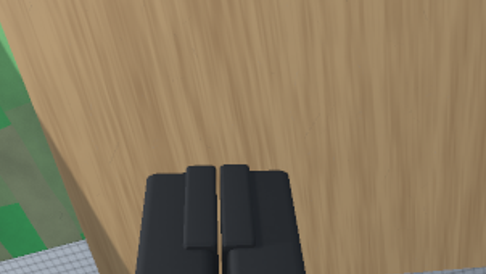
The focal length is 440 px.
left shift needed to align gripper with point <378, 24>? no
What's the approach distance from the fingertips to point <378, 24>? 21.6 cm
